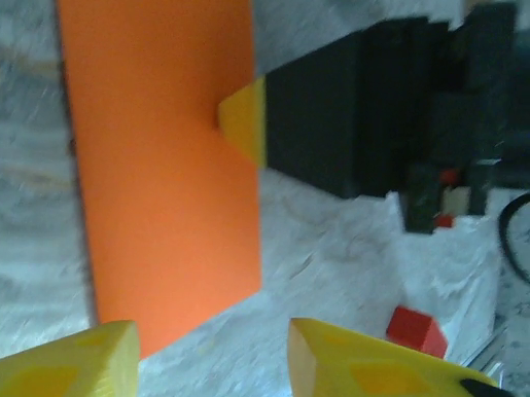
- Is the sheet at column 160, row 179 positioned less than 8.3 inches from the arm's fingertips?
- yes
